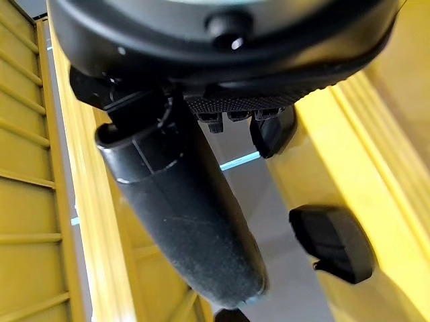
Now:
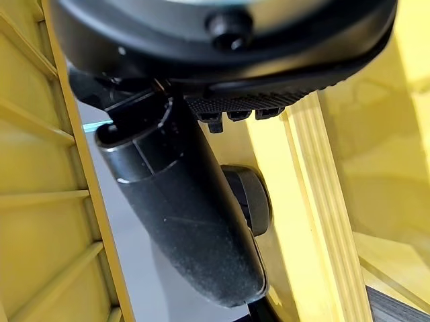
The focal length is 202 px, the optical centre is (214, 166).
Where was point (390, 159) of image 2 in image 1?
out of view
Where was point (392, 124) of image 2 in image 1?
out of view
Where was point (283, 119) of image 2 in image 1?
[376, 145]
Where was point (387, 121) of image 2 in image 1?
out of view
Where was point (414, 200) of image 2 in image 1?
out of view
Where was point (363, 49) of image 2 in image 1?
on the gripper
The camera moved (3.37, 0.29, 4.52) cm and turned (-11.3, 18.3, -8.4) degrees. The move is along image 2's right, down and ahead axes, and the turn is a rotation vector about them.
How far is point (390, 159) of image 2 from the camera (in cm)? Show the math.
Same point in image 1: out of view, so can't triangulate
Estimated depth ≈ 47.9 cm
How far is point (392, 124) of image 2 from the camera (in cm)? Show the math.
Same point in image 1: out of view, so can't triangulate
Estimated depth ≈ 45.3 cm
